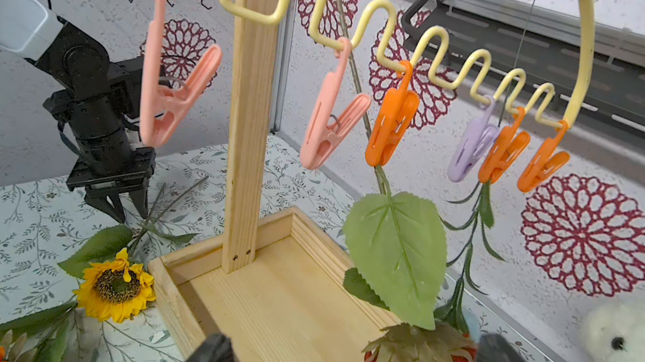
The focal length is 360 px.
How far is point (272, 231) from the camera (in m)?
0.596
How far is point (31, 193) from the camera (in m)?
0.592
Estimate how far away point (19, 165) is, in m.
0.668
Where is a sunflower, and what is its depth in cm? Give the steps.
Pixel: (115, 293)
Opposite edges: (93, 263), (134, 315)
Span in the image = √((134 - 93)² + (315 - 263)²) = 66 px
Real span ≈ 7.9 cm
Distance = focal length · real span / span in the image = 360 · 7.9 / 66 = 43.1 cm
